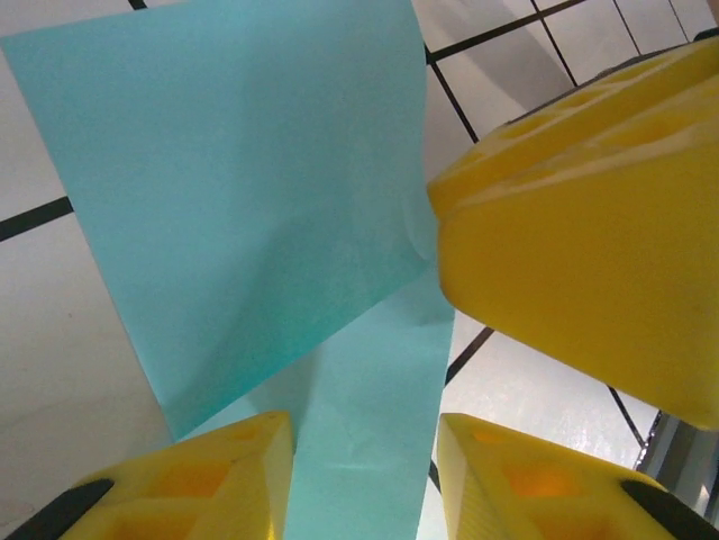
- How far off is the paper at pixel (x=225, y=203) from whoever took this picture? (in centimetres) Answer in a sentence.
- Relative to the camera, the paper at pixel (x=225, y=203) sits at a depth of 12.2 cm.
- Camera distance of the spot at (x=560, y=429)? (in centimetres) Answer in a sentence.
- The estimated depth of the spot at (x=560, y=429) from the camera is 17.7 cm.
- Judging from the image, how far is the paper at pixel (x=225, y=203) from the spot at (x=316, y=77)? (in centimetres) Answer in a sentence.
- The spot at (x=316, y=77) lies at a distance from the paper at pixel (x=225, y=203) of about 5.7 cm.
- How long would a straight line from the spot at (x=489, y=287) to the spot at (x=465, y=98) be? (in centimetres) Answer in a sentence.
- Measured in 3D, the distance from the spot at (x=489, y=287) to the spot at (x=465, y=98) is 14.8 cm.
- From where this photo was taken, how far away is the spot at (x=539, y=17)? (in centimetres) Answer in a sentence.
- The spot at (x=539, y=17) has a depth from the camera of 23.5 cm.
